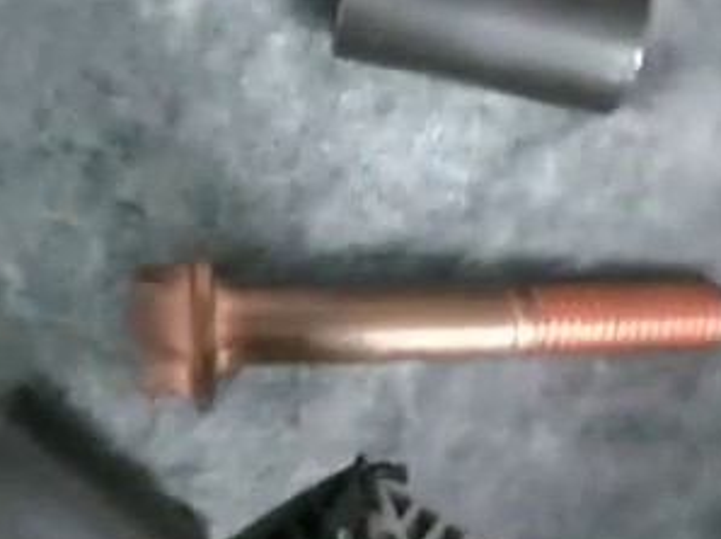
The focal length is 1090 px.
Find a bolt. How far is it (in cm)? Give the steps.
Location: (429, 322)
Edge pixels: (135, 339), (707, 279)
Size in pixels = √((707 − 135)² + (339 − 279)²) = 575 px
Real size ≈ 7.0 cm
Distance = focal length × real size / size in pixels = 1090 × 7.0 / 575 = 13.3 cm
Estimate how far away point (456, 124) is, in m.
0.131
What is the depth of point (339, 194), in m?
0.132
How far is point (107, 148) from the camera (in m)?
0.128
